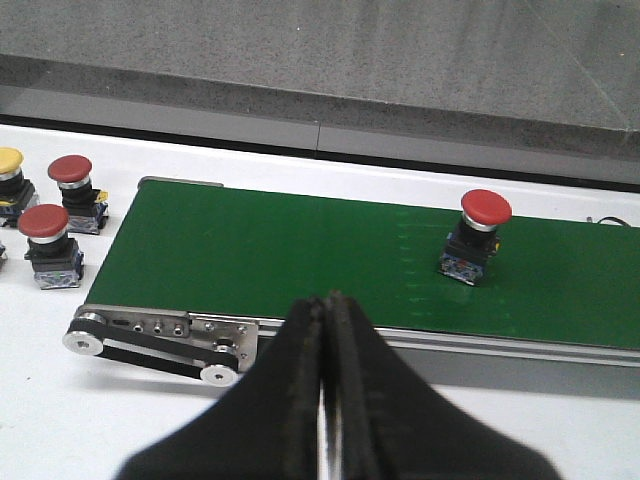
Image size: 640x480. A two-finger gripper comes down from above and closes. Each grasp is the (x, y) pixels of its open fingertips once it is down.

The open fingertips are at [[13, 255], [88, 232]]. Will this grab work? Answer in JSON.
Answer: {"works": true}

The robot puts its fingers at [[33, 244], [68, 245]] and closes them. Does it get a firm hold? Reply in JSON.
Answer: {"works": false, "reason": "too_narrow"}

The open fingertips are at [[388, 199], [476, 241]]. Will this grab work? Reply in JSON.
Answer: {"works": false, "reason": "finger_hits_object"}

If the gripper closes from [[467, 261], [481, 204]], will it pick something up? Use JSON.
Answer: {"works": true}

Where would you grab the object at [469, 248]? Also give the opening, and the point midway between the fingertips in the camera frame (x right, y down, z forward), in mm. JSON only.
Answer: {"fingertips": [[439, 218], [512, 247]], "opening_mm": 61, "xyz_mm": [126, 12, 403]}

